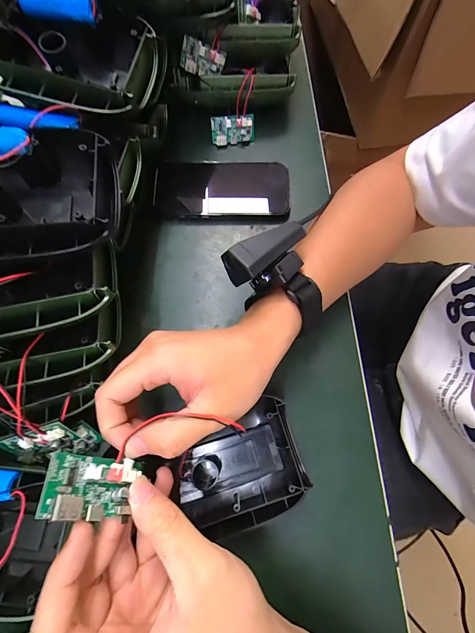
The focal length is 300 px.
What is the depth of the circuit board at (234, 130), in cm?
38.5
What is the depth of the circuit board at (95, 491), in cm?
16.2
